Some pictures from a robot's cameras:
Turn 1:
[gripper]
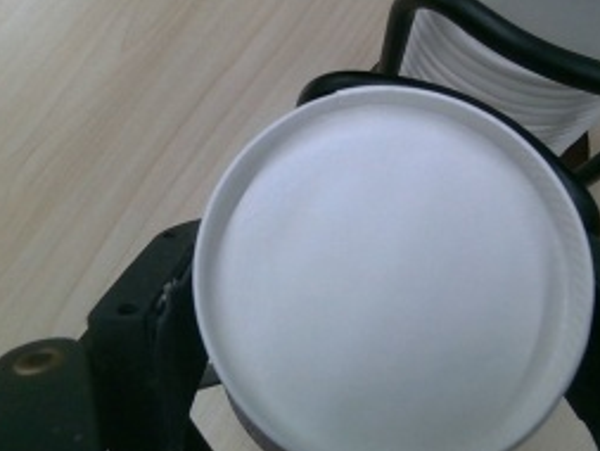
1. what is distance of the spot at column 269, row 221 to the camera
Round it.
around 0.07 metres
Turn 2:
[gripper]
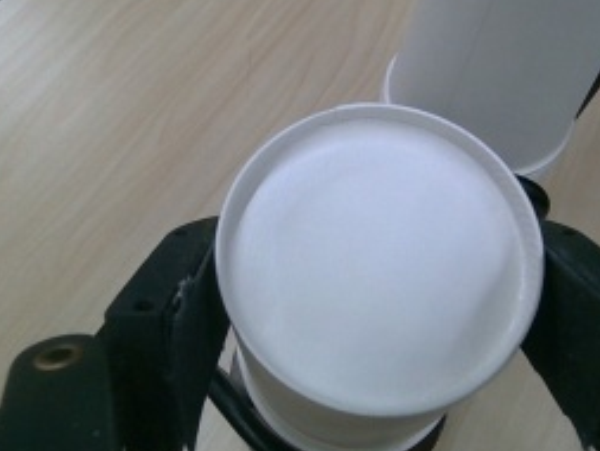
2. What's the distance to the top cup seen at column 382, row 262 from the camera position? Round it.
around 0.08 metres
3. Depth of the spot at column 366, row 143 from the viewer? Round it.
around 0.09 metres
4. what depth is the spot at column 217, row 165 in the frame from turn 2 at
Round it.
around 0.32 metres
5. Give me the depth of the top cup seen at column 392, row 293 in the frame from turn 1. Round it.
around 0.07 metres
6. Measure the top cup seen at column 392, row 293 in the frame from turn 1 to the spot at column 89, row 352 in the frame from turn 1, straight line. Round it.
around 0.04 metres
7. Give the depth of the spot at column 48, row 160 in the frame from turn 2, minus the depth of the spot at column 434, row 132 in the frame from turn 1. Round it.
0.25 metres
